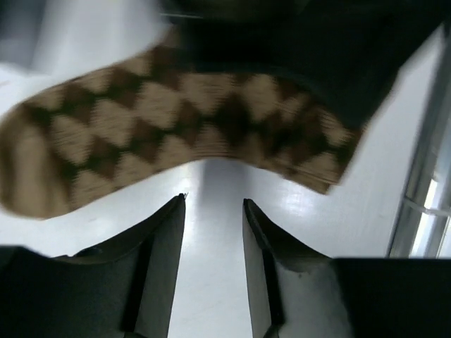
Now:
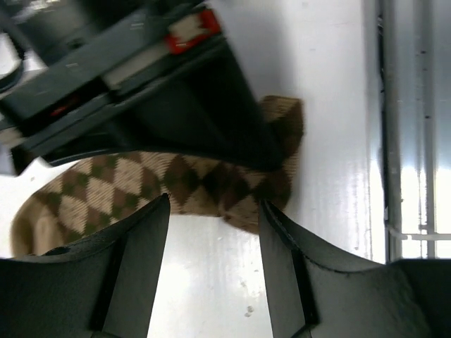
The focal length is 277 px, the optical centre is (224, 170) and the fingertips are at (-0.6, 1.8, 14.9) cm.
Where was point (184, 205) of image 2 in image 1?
[233, 150]
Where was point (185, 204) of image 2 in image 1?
[235, 149]
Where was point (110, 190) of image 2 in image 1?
[129, 119]
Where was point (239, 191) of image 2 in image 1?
[314, 145]
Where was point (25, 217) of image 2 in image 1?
[5, 133]
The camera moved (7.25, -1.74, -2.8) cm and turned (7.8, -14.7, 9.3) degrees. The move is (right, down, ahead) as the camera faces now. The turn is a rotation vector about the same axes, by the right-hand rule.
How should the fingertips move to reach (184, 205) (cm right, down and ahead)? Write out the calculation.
Same point in image 1: (233, 150)
Lens distortion: small
Without the rotation = (233, 150) rotated by (-7.8, 14.7, -9.3) degrees = (306, 181)
Disparity in x = 306 - 184 = 122 px
Pixels from centre = 306 - 224 = 82 px
Depth = (focal length × move right - pixels from centre × move ahead) / disparity = (277 × 7.25 - 82 × (-2.8)) / 122 = (2008.25 - (-229.6)) / 122 = 2237.85 / 122 = 18.3 cm
Right of the camera = (x - centre x) × depth / focal length = (184 - 224) × 18.3 / 277 = -2.6 cm
Down from the camera = (y - centre y) × depth / focal length = (205 - 170) × 18.3 / 277 = 2.3 cm
Offset = (right, down, depth) - fingertips = (-2.6, 2.3, 18.3) - (-0.6, 1.8, 14.9) = (-2.0, 0.5, 3.4) cm
Would closing now pinch that exact spot? no
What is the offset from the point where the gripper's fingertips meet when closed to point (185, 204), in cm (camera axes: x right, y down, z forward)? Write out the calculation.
Same point in image 1: (235, 149)
Lens distortion: small
Without the rotation = (235, 149) rotated by (-7.8, 14.7, -9.3) degrees = (308, 179)
Disparity in x = 308 - 185 = 123 px
Pixels from centre = 308 - 224 = 84 px
Depth = (focal length × move right - pixels from centre × move ahead) / disparity = (277 × 7.25 - 84 × (-2.8)) / 123 = (2008.25 - (-235.2)) / 123 = 2243.45 / 123 = 18.2 cm
Right of the camera = (x - centre x) × depth / focal length = (185 - 224) × 18.2 / 277 = -2.6 cm
Down from the camera = (y - centre y) × depth / focal length = (204 - 170) × 18.2 / 277 = 2.2 cm
Offset = (right, down, depth) - fingertips = (-2.6, 2.2, 18.2) - (-0.6, 1.8, 14.9) = (-2.0, 0.4, 3.3) cm
Would closing now pinch that exact spot? no
